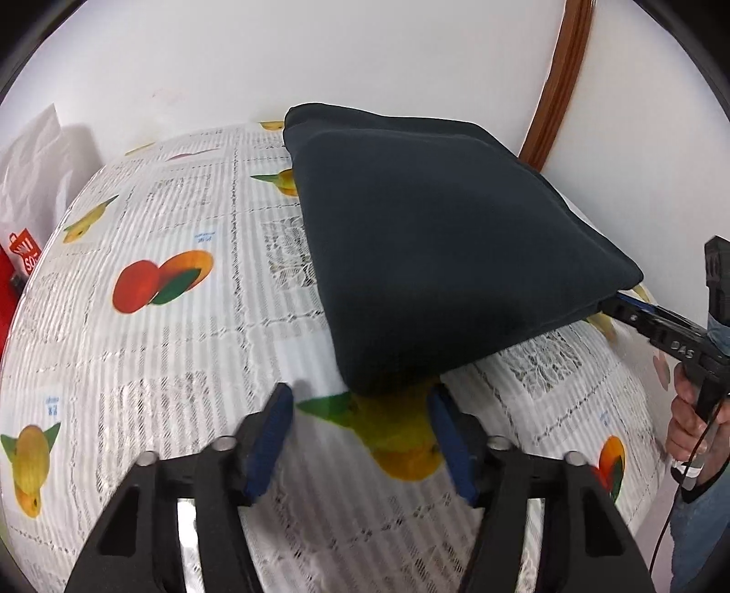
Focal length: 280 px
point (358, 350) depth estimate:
11.4 centimeters
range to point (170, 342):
13.5 centimeters
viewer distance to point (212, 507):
4.9 centimeters
